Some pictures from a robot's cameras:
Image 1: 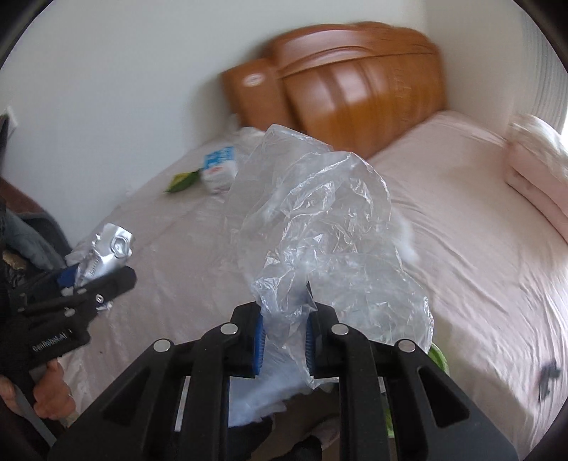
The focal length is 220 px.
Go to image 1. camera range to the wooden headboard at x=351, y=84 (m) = 0.608
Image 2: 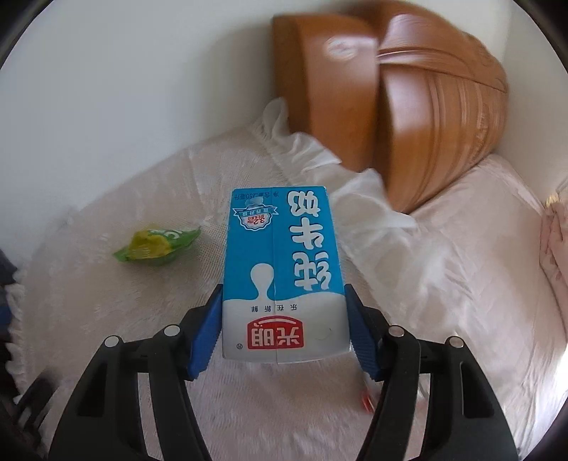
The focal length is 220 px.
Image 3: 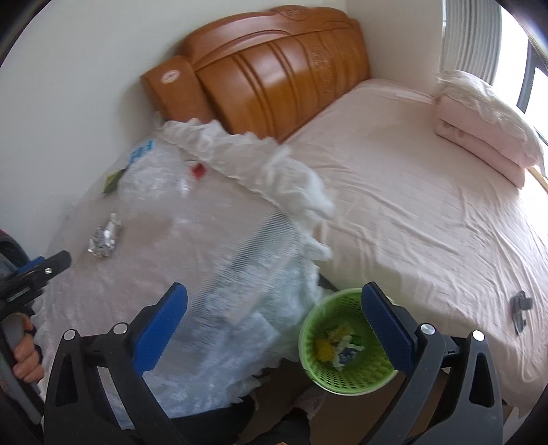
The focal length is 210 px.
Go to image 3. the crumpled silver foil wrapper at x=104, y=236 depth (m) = 0.285
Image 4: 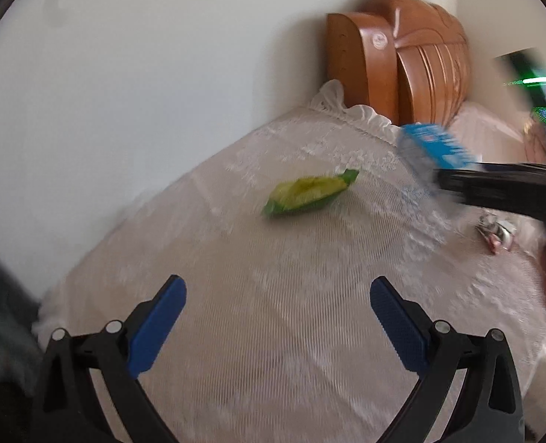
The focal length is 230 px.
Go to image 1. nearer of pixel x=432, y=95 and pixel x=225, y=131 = pixel x=225, y=131
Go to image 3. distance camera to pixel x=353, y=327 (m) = 0.602
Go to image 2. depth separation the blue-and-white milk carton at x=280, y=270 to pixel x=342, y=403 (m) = 0.029
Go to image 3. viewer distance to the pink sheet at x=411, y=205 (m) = 0.593
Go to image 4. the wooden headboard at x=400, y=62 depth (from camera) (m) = 0.341
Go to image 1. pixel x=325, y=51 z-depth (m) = 0.520
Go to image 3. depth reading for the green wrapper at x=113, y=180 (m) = 0.390
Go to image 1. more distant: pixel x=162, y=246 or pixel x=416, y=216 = pixel x=416, y=216
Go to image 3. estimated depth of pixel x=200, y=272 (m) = 0.252
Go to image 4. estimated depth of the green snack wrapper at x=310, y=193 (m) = 0.240
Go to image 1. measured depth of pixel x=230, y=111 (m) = 0.592
